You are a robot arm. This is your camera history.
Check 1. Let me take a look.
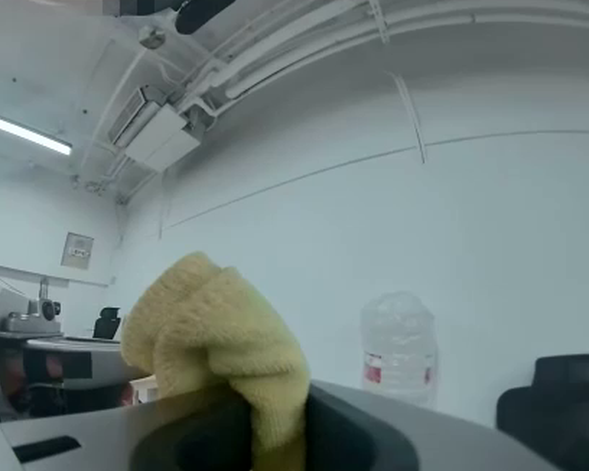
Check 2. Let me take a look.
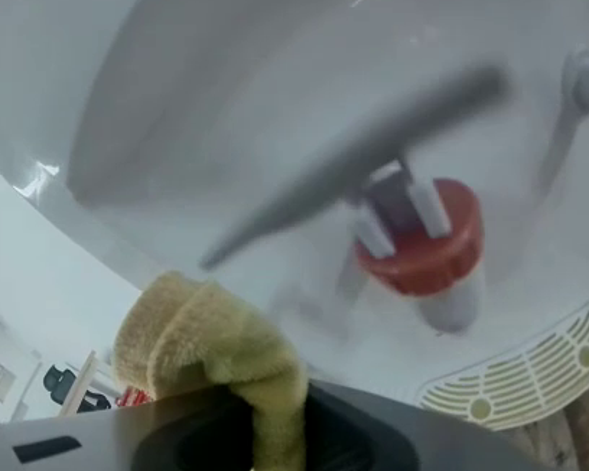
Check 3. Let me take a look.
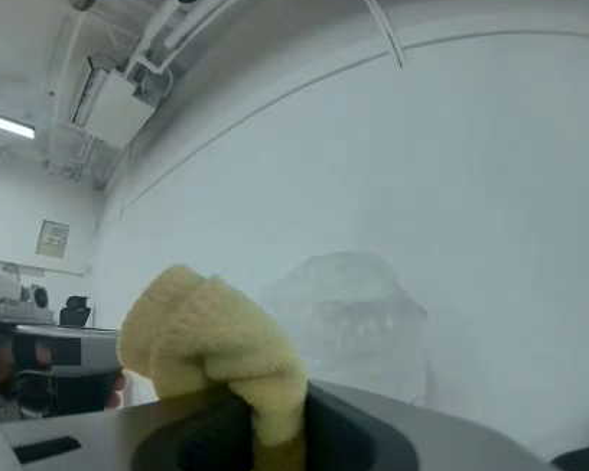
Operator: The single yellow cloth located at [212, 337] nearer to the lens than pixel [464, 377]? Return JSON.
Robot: {"value": true}
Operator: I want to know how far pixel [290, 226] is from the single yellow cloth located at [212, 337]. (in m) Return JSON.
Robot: {"value_m": 0.588}
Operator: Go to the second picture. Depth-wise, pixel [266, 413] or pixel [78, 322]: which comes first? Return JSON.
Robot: {"value": "pixel [266, 413]"}
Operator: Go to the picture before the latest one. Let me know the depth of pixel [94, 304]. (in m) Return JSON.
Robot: {"value_m": 0.587}
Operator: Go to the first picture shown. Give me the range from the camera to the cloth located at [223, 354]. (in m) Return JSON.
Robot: {"value_m": 0.073}
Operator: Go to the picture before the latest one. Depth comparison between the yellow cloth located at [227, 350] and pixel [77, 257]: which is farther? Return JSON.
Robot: {"value": "pixel [77, 257]"}
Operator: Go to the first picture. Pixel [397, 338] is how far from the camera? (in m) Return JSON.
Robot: {"value_m": 0.589}
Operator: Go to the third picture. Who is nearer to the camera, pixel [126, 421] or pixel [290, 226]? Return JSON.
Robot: {"value": "pixel [126, 421]"}
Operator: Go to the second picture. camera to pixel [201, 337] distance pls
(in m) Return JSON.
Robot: {"value_m": 0.071}
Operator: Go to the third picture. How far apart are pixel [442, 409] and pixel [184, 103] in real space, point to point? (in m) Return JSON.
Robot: {"value_m": 2.230}
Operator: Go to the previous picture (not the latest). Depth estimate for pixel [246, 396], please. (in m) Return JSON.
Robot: {"value_m": 0.071}
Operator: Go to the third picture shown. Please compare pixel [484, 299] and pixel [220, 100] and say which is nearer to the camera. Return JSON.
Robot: {"value": "pixel [484, 299]"}
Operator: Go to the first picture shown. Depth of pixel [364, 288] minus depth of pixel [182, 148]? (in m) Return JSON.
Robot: {"value_m": -0.940}
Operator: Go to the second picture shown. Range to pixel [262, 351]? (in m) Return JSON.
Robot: {"value_m": 0.077}
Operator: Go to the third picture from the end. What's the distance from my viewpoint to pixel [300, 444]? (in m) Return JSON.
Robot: {"value_m": 0.073}
